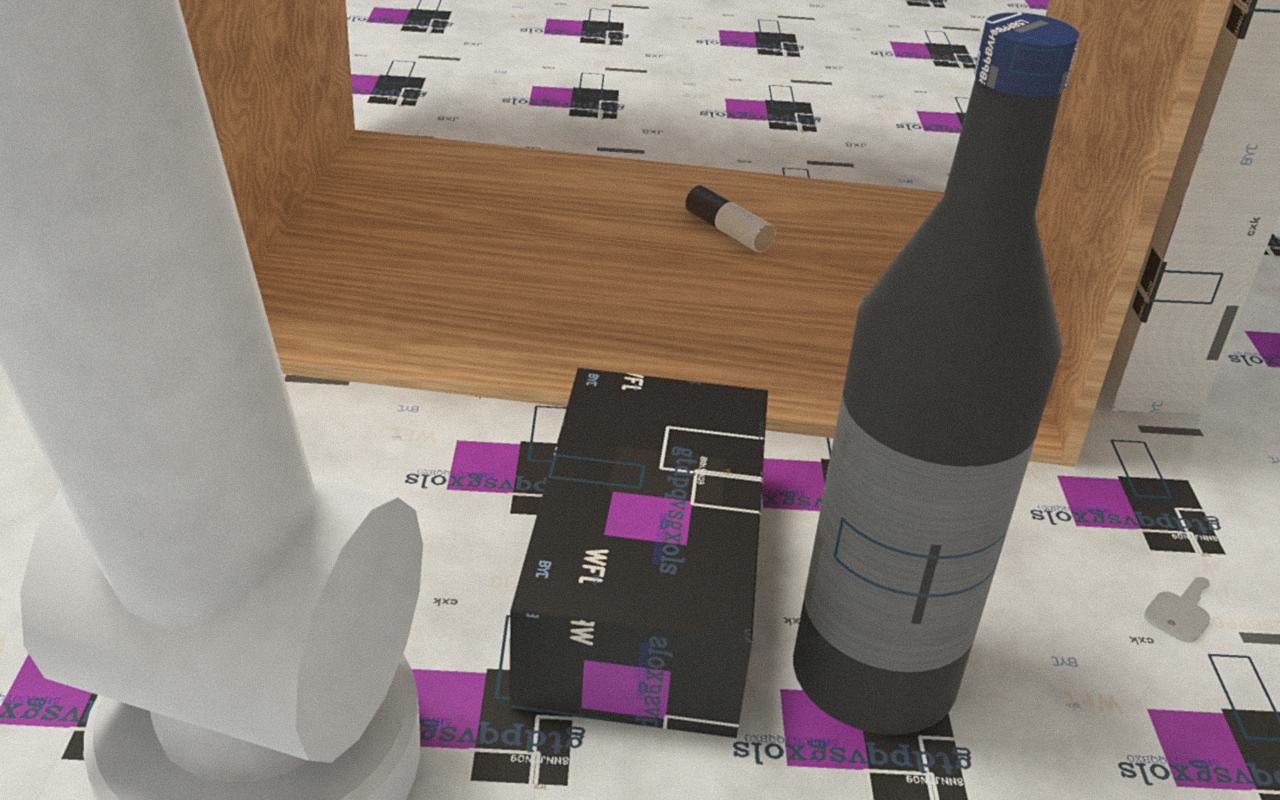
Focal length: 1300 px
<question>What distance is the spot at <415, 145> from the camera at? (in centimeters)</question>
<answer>98.7</answer>
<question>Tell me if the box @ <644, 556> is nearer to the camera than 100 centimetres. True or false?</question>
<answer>true</answer>
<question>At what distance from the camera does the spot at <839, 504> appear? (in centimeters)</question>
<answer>51.7</answer>
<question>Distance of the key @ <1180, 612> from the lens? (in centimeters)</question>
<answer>63.3</answer>
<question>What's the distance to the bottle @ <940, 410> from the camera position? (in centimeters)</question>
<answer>46.3</answer>
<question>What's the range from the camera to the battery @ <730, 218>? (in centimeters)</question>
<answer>88.7</answer>
